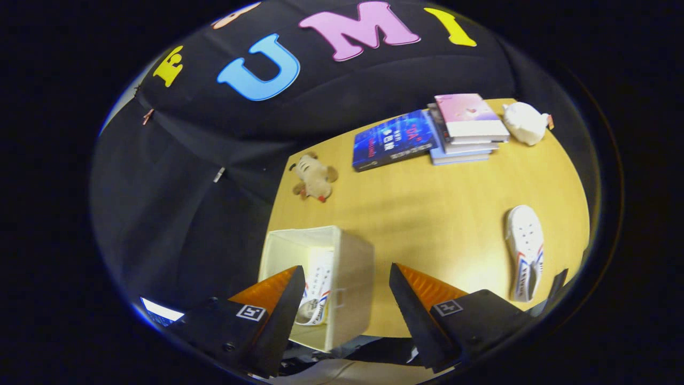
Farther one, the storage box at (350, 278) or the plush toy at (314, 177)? the plush toy
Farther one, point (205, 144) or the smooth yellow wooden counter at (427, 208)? point (205, 144)
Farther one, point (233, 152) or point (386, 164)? point (233, 152)
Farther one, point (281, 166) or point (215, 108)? point (281, 166)
